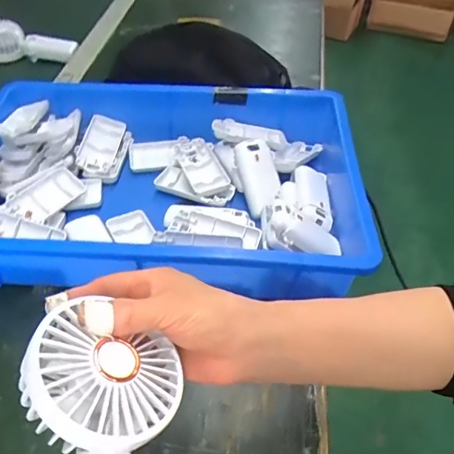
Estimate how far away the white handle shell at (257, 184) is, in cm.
51.9
